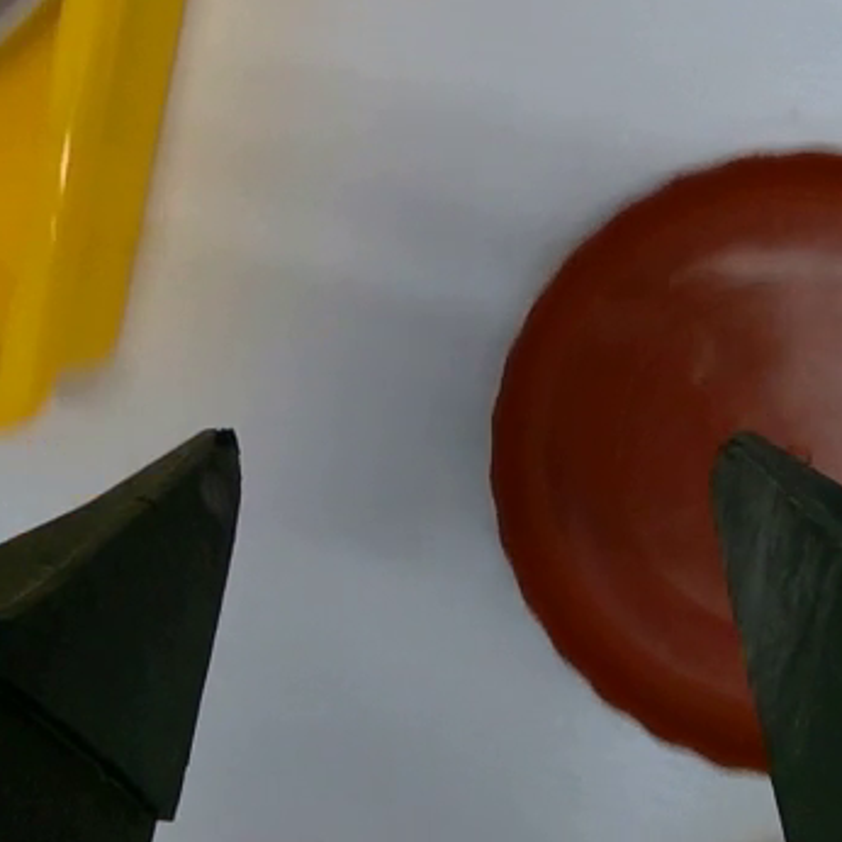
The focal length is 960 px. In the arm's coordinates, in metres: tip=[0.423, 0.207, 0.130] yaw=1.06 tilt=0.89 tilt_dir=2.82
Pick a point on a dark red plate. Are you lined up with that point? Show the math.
Dark red plate: pixel (840, 305)
Spot straight below the gripper: (583, 391)
Gap right in the picture ≈ 0.073 m
Gap up in the picture ≈ 0.025 m
Picture right, in the arm's axes = (cos(yaw), sin(yaw)) = (cos(1.06), sin(1.06)) = (0.489, 0.872)
Picture up, in the arm's axes = (-sin(yaw), cos(yaw)) = (-0.872, 0.489)
Move = gap right · picture right + gap up · picture up = 0.073 · (0.489, 0.872) + 0.025 · (-0.872, 0.489) = (0.014, 0.076) m
Target = tip + move = (0.423, 0.207) + (0.014, 0.076) = (0.437, 0.283) m
Distance to move = √(0.014² + 0.076²) = 0.077 m
Lined up (within 0.02 m)? 0.077 ≥ 0.02, so no
